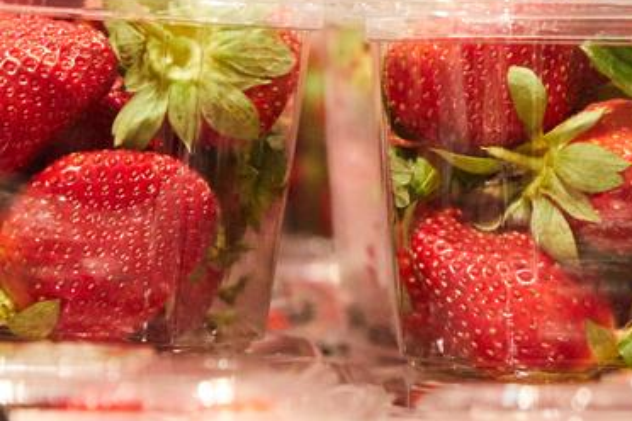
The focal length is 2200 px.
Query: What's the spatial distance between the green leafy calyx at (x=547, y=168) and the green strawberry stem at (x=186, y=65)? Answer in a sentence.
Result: The straight-line distance between the green leafy calyx at (x=547, y=168) and the green strawberry stem at (x=186, y=65) is 7.2 cm.
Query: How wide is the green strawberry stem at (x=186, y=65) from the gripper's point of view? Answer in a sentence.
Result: The real width of the green strawberry stem at (x=186, y=65) is roughly 3.8 cm.
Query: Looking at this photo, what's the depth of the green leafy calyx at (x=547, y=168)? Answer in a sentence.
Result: The depth of the green leafy calyx at (x=547, y=168) is 40.3 cm.
